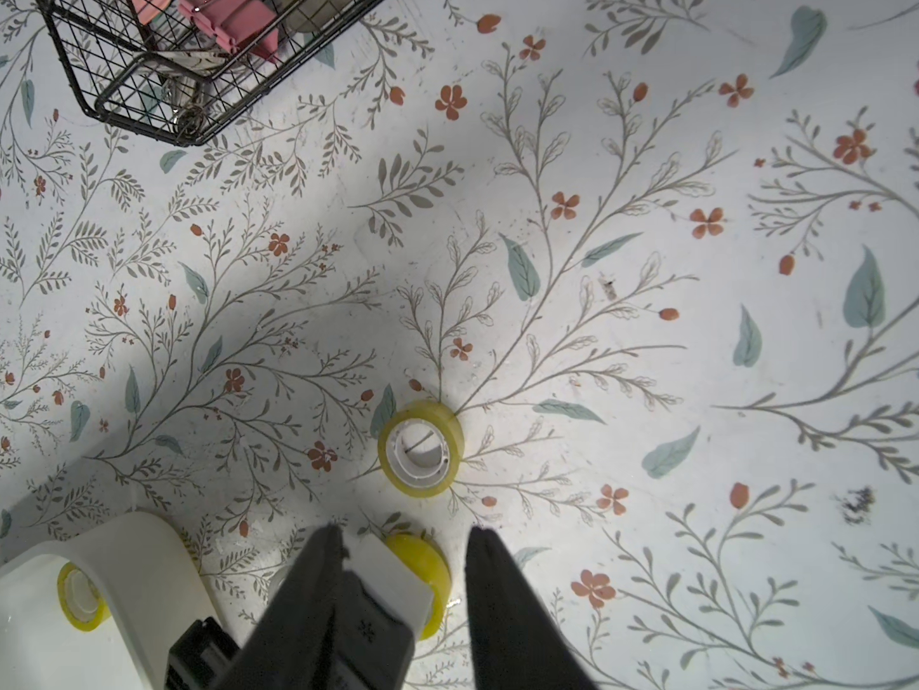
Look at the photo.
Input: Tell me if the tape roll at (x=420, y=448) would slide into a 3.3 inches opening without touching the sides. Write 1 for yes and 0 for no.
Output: 1
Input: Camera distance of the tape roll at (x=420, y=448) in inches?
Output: 10
